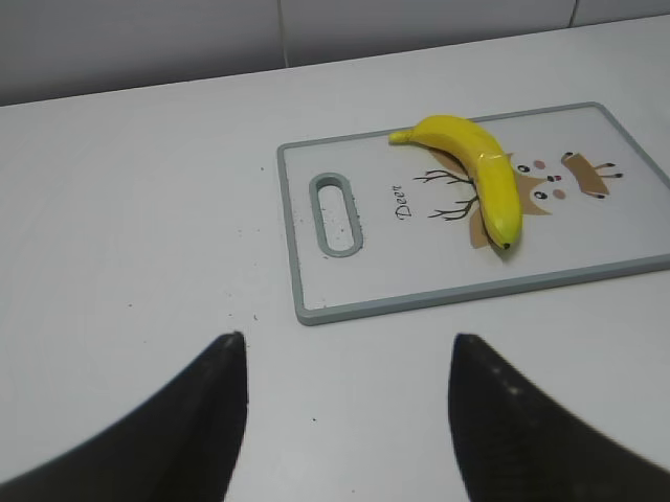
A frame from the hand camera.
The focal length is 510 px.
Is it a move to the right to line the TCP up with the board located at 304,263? No.
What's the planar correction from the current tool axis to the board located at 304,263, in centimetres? 3.4 left / 10.7 down
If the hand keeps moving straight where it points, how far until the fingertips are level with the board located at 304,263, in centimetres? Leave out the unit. 31.1
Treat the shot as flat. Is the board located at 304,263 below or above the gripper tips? Above.
